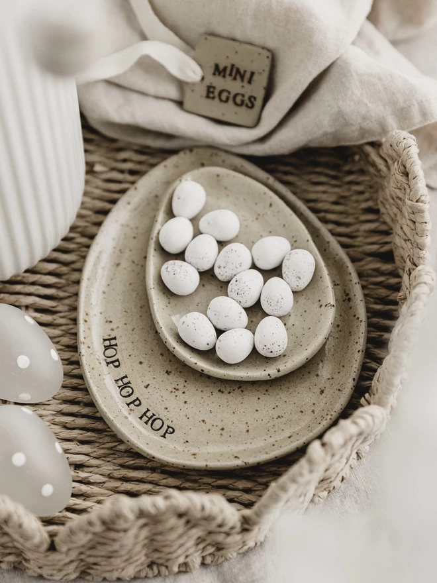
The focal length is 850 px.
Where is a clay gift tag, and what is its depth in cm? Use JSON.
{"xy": [229, 81], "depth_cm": 56.2}
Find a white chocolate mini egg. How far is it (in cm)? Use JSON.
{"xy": [298, 269], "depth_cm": 51.5}
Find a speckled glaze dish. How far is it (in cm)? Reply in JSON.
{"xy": [175, 386], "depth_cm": 50.3}
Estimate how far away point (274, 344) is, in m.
0.491
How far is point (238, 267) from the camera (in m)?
0.524
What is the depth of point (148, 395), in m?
0.499
